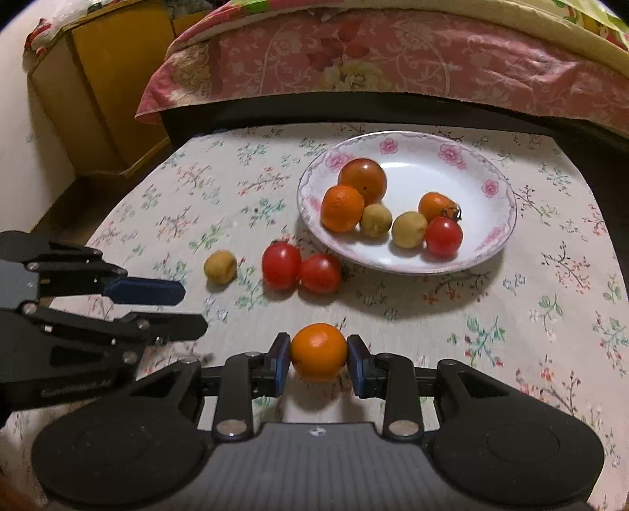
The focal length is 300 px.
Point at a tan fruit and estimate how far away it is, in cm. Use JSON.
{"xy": [220, 267], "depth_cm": 22.3}
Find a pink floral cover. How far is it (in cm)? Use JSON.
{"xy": [393, 58], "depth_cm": 27.2}
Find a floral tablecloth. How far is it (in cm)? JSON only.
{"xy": [550, 353], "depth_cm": 15.0}
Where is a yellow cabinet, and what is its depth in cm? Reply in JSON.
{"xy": [109, 78], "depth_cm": 53.0}
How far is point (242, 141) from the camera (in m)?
0.38
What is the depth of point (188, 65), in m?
0.35
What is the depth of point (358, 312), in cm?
20.1
